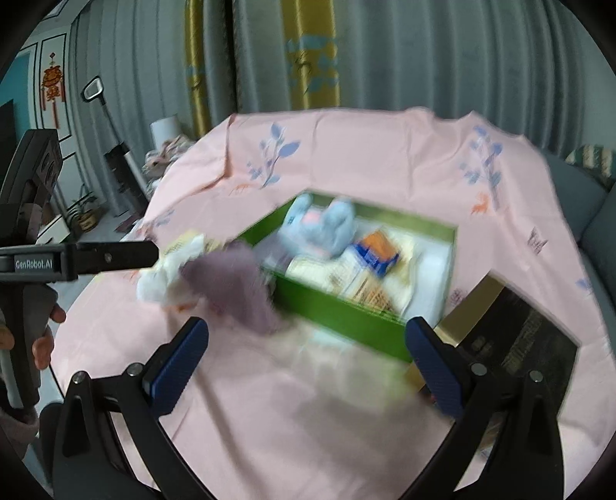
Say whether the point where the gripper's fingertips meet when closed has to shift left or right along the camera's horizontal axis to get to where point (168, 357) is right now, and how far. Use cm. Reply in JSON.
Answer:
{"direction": "left", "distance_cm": 5.4}

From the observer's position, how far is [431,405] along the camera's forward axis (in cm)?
17.2

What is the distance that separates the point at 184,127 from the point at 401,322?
1406 mm

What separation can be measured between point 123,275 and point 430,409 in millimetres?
524

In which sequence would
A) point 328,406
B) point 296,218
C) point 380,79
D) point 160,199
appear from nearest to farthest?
point 328,406, point 296,218, point 160,199, point 380,79

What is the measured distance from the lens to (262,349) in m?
0.25

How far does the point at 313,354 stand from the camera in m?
0.24

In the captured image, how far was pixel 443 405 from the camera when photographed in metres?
0.06

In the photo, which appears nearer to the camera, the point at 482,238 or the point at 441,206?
the point at 482,238

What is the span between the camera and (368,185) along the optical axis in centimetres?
53.9

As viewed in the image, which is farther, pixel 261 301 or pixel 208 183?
pixel 208 183

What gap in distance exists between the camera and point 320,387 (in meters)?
0.21

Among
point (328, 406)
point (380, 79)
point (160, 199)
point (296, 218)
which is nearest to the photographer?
point (328, 406)

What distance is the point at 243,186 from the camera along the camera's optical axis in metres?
0.59

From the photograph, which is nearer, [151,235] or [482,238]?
[482,238]

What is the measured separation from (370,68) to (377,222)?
786 millimetres

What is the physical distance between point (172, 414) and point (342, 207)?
319 millimetres

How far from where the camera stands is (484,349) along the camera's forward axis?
127 mm

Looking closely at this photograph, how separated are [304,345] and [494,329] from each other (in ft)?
0.64

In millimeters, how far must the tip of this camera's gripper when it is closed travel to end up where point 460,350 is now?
112

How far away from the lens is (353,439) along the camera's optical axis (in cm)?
15.9

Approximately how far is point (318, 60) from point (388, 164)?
648 mm

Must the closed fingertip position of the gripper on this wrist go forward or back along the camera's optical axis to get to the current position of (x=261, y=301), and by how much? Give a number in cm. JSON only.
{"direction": "forward", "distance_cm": 10.0}

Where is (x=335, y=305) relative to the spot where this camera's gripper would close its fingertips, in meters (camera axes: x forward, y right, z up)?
(0.092, 0.024, -0.015)

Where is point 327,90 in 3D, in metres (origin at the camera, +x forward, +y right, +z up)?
(0.838, 0.079, 0.686)

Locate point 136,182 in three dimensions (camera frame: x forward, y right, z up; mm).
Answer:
(1054, -1003, 400)

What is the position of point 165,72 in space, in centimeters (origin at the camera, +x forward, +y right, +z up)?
(84.9, -81.1, 100.7)
